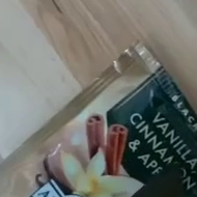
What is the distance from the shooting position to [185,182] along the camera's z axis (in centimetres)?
9.6

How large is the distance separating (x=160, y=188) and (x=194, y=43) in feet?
0.135

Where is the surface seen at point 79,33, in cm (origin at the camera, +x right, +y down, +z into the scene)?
(-0.5, -1.9, 10.8)

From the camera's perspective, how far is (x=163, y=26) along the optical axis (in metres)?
0.097

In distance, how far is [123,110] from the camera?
102 mm

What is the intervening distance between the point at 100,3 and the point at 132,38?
14mm

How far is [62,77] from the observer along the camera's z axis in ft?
0.366

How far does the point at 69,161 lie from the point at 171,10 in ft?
0.183

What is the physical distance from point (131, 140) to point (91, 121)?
14 millimetres

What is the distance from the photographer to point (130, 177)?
0.103m

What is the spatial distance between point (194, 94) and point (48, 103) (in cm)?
4.7

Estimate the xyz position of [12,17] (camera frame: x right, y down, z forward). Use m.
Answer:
(-0.025, -0.025, 0.117)

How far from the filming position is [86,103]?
0.107 metres

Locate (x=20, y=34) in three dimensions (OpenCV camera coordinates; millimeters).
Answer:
(-23, -20, 117)

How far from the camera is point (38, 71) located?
0.378 ft

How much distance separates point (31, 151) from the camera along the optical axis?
11.8cm

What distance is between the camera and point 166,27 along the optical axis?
9.6 cm
